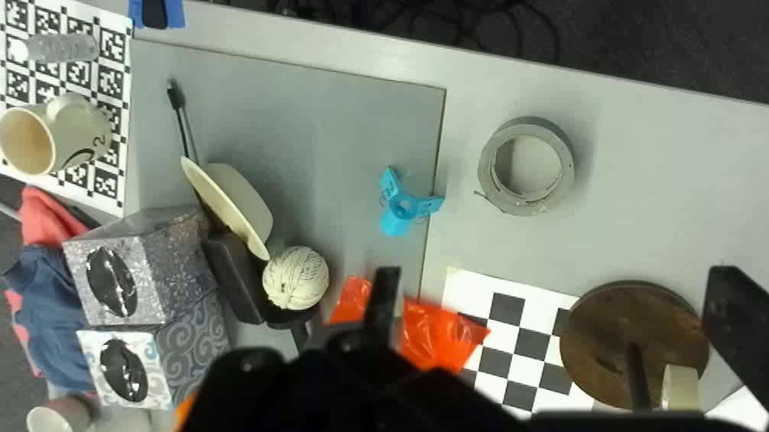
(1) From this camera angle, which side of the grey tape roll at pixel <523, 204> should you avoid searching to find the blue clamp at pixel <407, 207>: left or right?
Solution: right
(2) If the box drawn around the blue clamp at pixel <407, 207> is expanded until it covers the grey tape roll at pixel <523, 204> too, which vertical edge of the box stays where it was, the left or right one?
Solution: left
